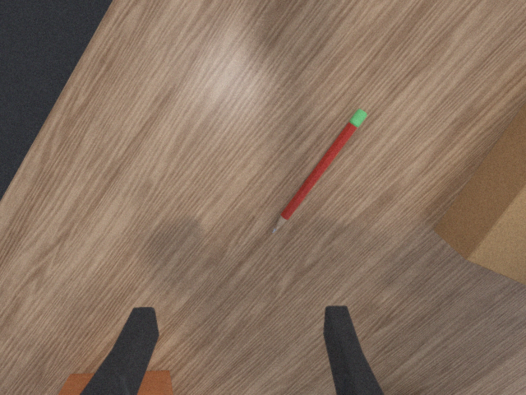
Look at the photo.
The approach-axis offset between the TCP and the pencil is 10.6 cm.
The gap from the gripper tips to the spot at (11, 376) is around 28.7 cm.
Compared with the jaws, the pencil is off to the right.
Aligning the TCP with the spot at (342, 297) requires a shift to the right.
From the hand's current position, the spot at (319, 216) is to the right.
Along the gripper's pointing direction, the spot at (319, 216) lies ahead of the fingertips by 11.3 cm.
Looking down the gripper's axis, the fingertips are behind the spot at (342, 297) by 11.3 cm.
